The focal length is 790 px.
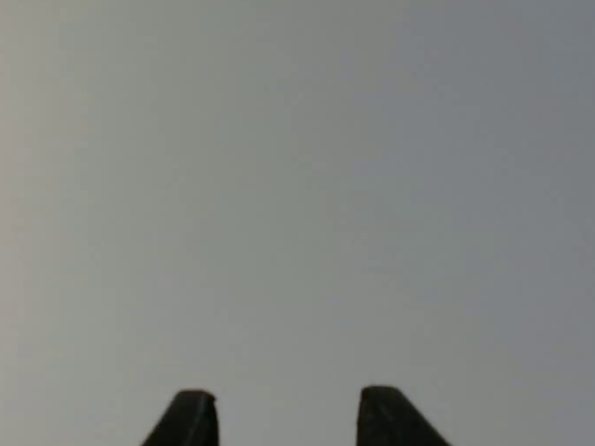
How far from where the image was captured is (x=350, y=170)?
397 mm

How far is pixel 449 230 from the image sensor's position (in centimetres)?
39.1

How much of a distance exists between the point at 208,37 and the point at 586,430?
0.266m

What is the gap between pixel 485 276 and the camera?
38.6 cm

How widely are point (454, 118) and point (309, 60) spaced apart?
0.078 m

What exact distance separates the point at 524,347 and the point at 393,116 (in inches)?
5.06

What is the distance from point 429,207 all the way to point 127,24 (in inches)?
7.22

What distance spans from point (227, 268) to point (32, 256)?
101 millimetres

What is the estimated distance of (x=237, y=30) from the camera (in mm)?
413

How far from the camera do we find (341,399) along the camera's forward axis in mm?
380

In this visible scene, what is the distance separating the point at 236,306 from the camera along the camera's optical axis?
390mm

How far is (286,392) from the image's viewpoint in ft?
1.254

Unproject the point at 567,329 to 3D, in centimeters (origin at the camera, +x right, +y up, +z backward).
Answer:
(12.7, -5.0, -38.1)

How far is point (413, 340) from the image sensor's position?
383 millimetres

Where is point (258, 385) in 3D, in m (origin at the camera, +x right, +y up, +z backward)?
(-0.019, -0.079, -0.384)

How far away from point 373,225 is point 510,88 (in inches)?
3.78

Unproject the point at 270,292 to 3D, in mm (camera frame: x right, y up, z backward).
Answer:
(-13, -34, -390)

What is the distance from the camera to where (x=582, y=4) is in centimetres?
40.8
